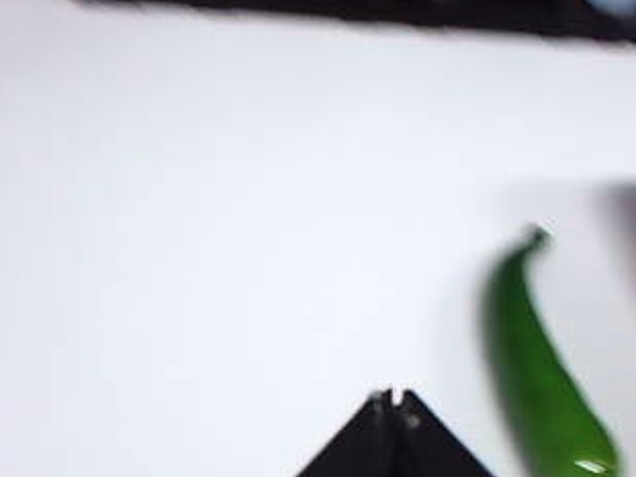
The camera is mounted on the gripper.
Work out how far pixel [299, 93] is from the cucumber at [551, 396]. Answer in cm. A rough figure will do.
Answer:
24 cm
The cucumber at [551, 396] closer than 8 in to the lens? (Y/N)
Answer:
N
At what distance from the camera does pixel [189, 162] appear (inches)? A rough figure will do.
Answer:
18 in
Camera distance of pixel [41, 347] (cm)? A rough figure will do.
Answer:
37 cm
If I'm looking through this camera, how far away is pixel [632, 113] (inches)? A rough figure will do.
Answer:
23 in
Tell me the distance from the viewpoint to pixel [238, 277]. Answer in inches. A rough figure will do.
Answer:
16 in
